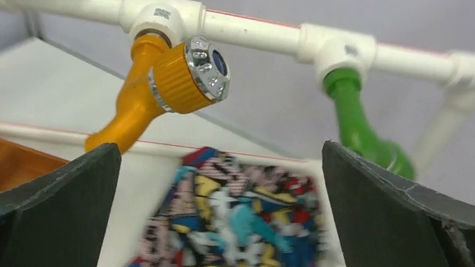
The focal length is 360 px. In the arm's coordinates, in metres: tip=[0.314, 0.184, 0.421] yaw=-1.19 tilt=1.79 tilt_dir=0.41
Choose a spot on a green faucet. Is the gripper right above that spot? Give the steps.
Green faucet: pixel (381, 151)
Going straight down, the gripper lands: below the image
Offset right in the image: about 0.112 m
Offset up in the image: about 0.055 m
Image right, in the arm's axes = (cos(yaw), sin(yaw)) = (cos(-1.19), sin(-1.19)) = (0.372, -0.928)
Image up, in the arm's axes = (-sin(yaw), cos(yaw)) = (0.928, 0.372)
Move = offset right * image right + offset up * image up = 0.112 * (0.372, -0.928) + 0.055 * (0.928, 0.372) = (0.093, -0.083) m
New position = tip + move = (0.314, 0.184) + (0.093, -0.083) = (0.407, 0.101) m
Length of the move = sqrt(0.093^2 + (-0.083)^2) = 0.125 m
Lined up (within 0.02 m)? 0.125 >= 0.02, so no
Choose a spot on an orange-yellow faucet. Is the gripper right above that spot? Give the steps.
Orange-yellow faucet: pixel (177, 79)
Going straight down, the gripper lands: below the image
Offset right in the image: about -0.022 m
Offset up in the image: about 0.050 m
Image right, in the arm's axes = (cos(yaw), sin(yaw)) = (cos(-1.19), sin(-1.19)) = (0.372, -0.928)
Image up, in the arm's axes = (-sin(yaw), cos(yaw)) = (0.928, 0.372)
Move = offset right * image right + offset up * image up = -0.022 * (0.372, -0.928) + 0.050 * (0.928, 0.372) = (0.038, 0.039) m
New position = tip + move = (0.314, 0.184) + (0.038, 0.039) = (0.352, 0.223) m
Length of the move = sqrt(0.038^2 + 0.039^2) = 0.054 m
Lined up (within 0.02 m)? 0.054 >= 0.02, so no
